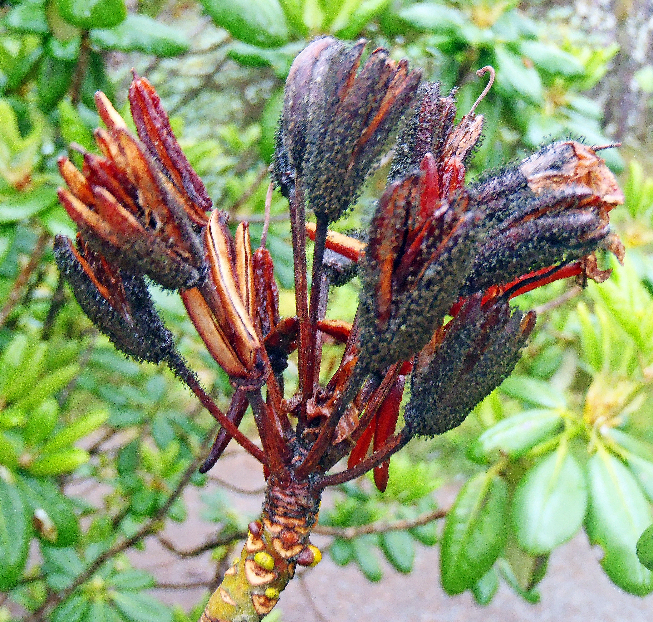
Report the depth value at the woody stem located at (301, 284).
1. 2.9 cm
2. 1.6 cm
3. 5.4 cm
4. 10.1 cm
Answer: 4
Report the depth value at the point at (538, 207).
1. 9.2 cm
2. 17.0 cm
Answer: 1
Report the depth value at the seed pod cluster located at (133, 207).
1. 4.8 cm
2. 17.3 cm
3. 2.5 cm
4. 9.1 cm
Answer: 4
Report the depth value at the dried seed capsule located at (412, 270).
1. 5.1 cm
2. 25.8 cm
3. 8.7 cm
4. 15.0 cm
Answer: 3
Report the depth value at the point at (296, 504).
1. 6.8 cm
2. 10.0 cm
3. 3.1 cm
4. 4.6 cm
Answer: 2
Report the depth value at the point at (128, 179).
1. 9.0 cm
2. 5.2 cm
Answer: 1
